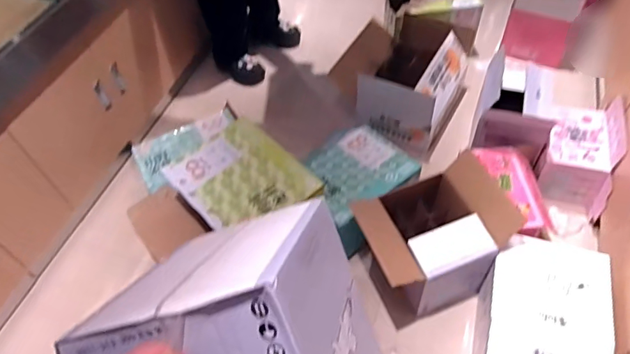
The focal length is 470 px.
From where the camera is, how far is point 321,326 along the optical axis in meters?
0.46

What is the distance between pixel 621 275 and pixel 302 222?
1.12m

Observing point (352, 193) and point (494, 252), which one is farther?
point (352, 193)

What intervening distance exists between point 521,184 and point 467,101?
67.2 cm

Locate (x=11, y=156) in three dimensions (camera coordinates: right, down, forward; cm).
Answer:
(-90.5, -6.0, 139.0)

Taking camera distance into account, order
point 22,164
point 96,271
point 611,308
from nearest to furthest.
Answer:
point 611,308 < point 22,164 < point 96,271

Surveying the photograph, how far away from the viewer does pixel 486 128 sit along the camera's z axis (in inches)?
63.99

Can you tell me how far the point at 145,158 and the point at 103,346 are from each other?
1380 millimetres

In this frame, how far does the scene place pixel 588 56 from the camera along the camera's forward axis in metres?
2.09

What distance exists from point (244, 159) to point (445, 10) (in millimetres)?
1226

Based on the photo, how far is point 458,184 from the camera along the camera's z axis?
4.565 feet

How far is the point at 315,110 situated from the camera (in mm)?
2048

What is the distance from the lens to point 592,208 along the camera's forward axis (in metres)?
1.61

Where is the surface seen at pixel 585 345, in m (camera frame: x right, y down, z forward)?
(0.661, 0.411, 1.141)

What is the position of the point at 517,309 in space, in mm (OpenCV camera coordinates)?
(520, 341, 1200)

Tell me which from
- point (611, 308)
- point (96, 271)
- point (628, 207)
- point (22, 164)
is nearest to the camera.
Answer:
point (611, 308)

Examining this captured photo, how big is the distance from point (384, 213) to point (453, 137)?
74.0cm

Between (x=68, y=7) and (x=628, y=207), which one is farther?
(x=68, y=7)

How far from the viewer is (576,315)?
1181mm

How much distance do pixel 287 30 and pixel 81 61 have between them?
42.26 inches

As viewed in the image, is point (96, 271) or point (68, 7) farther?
point (96, 271)

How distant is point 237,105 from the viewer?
229.9cm

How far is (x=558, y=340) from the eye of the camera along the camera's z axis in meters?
1.15
